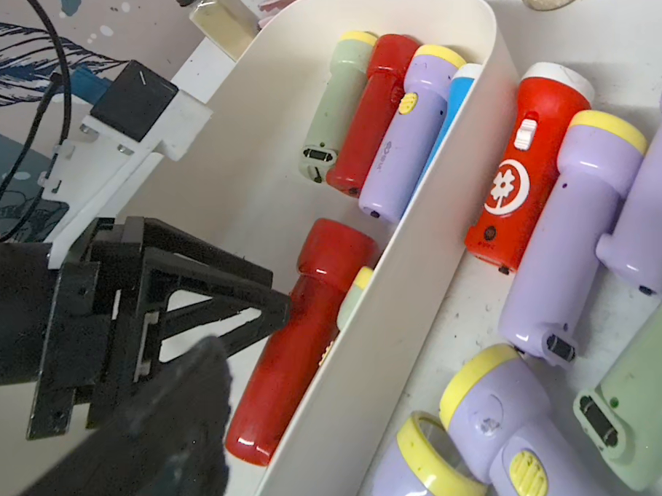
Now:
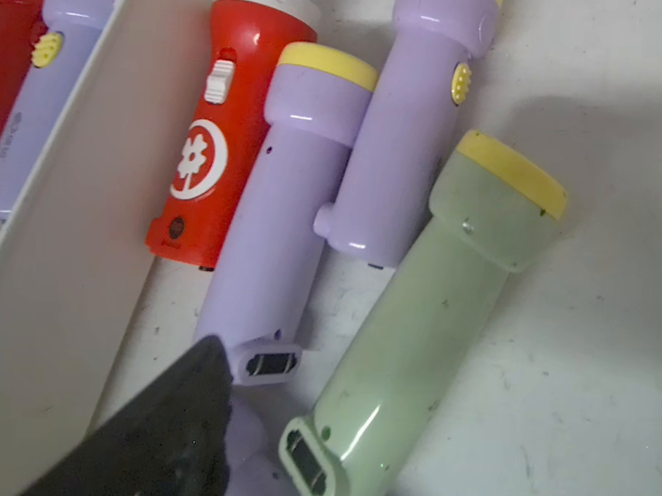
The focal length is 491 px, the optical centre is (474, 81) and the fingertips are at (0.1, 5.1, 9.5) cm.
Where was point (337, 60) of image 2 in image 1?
[620, 125]
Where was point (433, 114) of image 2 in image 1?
out of view
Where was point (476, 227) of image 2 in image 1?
out of view
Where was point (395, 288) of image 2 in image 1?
out of view
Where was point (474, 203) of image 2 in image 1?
out of view
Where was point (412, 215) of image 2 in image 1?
out of view
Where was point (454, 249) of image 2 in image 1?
out of view
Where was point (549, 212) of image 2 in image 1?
out of view
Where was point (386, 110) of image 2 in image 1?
[657, 168]
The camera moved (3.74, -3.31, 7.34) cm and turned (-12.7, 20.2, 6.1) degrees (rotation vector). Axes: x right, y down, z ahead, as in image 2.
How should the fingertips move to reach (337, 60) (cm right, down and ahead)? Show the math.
Same point in image 1: (620, 125)
Lens distortion: small
Without the rotation = (620, 125) rotated by (12.7, -20.2, -6.1) degrees = (441, 9)
Shift in x = 441 - 337 = 104 px
Pixels from centre = 441 - 474 = -33 px
Depth = (focal length * move right - pixels from centre * move ahead) / shift = (491 * 3.74 - (-33) * 7.34) / 104 = (1836.34 - (-242.22)) / 104 = 2078.56 / 104 = 20.0 cm
Right of the camera = (x - centre x) * depth / focal length = (337 - 474) * 20.0 / 491 = -5.6 cm
Down from the camera = (y - centre y) * depth / focal length = (60 - 81) * 20.0 / 491 = -0.9 cm
From the fingertips = (right, down, depth) - fingertips = (-5.6, -0.9, 20.0) - (0.1, 5.1, 9.5) = (-5.7, -6.0, 10.5) cm
Would closing now pinch that exact spot? no
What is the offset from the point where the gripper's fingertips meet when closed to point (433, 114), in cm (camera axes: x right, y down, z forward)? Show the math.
Same point in image 1: out of view, so can't triangulate
Estimated depth ~ 19.5 cm
Right of the camera = (x - centre x) * depth / focal length = (433 - 474) * 19.5 / 491 = -1.6 cm
Down from the camera = (y - centre y) * depth / focal length = (114 - 81) * 19.5 / 491 = 1.3 cm
From the fingertips = (right, down, depth) - fingertips = (-1.6, 1.3, 19.5) - (0.1, 5.1, 9.5) = (-1.7, -3.8, 10.0) cm
Would closing now pinch that exact spot? no
